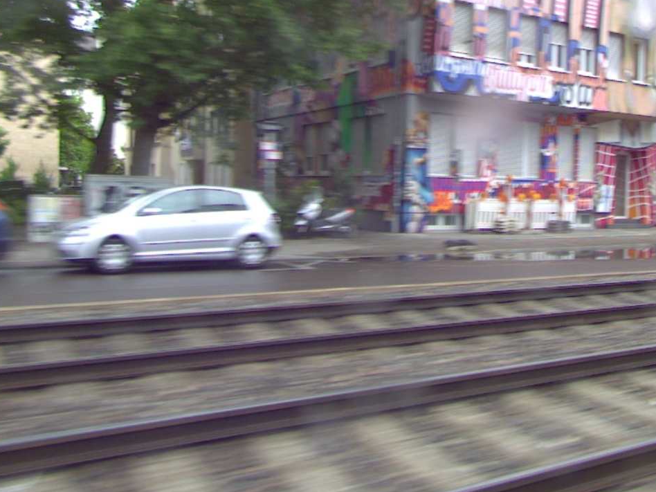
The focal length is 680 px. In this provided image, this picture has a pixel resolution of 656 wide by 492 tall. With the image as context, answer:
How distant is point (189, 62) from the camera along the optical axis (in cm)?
1485

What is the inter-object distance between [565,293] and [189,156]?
35170 millimetres

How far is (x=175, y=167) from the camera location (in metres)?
44.9

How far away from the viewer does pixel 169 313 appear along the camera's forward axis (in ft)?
23.1

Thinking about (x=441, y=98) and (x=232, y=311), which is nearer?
(x=232, y=311)

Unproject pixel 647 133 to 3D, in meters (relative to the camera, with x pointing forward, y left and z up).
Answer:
(27.35, -13.25, 4.47)

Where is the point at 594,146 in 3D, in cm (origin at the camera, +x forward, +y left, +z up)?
(2594, -1042, 373)

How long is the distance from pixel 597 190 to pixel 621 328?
20.6 metres

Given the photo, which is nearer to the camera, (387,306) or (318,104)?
(387,306)

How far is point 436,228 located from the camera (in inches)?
856

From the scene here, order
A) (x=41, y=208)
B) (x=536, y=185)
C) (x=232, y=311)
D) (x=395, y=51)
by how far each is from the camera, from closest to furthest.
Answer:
(x=232, y=311)
(x=41, y=208)
(x=395, y=51)
(x=536, y=185)

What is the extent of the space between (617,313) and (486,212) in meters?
15.2

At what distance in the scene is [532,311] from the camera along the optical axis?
735cm

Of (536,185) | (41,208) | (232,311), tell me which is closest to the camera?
(232,311)

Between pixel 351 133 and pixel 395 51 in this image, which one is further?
pixel 351 133

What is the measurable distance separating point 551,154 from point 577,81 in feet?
8.93

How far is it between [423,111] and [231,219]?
1075 cm

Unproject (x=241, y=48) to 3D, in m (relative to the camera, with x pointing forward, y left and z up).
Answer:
(17.66, 2.26, 4.98)

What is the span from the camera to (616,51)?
2480 cm

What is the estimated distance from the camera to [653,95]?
1016 inches

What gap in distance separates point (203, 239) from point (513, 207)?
45.2ft

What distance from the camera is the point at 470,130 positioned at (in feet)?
76.0

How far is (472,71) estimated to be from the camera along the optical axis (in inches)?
844
